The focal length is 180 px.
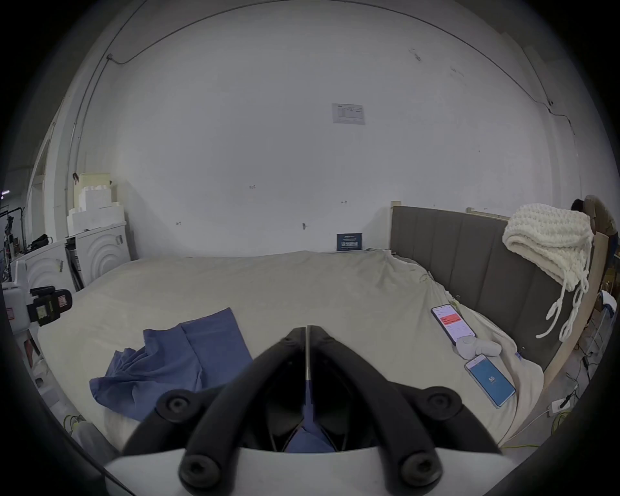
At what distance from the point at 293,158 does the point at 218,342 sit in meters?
1.109

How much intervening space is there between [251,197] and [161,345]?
102.6 cm

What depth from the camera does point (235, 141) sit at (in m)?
1.070

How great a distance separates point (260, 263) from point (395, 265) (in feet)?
2.369

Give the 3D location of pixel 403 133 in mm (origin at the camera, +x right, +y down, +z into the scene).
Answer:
(684, -845, 1066)

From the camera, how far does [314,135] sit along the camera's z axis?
3.539 ft

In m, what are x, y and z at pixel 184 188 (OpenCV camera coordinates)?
(-0.950, -0.458, 1.134)

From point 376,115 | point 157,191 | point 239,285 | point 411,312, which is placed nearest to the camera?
point 411,312

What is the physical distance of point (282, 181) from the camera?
1154mm

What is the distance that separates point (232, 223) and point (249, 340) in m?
0.972

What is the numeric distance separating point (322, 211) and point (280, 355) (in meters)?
1.177

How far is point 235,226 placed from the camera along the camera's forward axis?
3.993 ft

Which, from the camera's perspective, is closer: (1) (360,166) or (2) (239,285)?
(2) (239,285)

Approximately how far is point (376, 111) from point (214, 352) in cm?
157.9

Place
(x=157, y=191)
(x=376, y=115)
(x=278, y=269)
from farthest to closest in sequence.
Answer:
(x=157, y=191)
(x=376, y=115)
(x=278, y=269)

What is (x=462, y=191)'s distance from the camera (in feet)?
3.831

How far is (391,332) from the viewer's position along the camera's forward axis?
0.425m

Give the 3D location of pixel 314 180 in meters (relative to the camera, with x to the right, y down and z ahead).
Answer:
(0.026, -0.449, 1.157)

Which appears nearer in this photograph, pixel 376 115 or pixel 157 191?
pixel 376 115

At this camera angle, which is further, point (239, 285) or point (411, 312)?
point (239, 285)

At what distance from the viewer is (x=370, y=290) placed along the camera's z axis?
25.72 inches

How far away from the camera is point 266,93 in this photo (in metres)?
0.979

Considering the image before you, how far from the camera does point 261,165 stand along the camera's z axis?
1122mm
